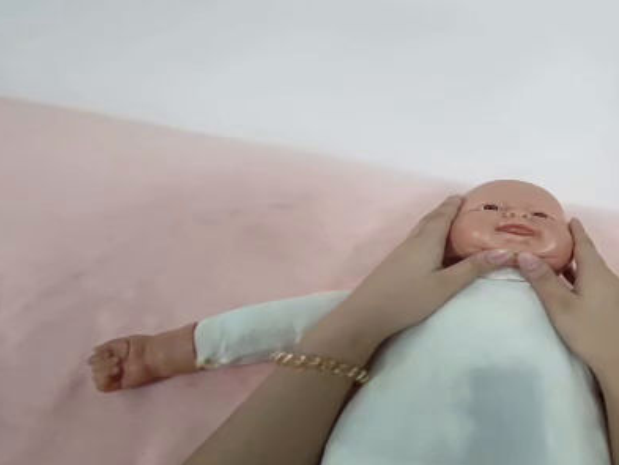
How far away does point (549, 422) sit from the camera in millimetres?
279

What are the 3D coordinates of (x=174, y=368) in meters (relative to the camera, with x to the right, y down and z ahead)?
(-0.072, 0.107, 0.387)

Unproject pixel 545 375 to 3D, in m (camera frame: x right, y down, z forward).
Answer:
(0.139, 0.116, 0.295)

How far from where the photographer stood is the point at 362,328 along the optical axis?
12.79 inches

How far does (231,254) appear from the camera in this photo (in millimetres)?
488

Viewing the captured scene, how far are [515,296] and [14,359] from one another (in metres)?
0.324

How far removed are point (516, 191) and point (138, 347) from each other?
0.949ft

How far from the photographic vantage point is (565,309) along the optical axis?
313mm

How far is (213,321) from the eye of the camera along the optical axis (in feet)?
1.270

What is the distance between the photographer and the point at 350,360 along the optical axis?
315mm

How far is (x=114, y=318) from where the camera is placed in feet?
1.478

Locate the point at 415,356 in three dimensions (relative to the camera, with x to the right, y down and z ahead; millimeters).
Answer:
(65, 98, 320)

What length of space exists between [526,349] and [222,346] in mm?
191

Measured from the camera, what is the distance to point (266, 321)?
0.378m

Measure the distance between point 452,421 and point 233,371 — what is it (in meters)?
0.168

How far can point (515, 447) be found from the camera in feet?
0.895
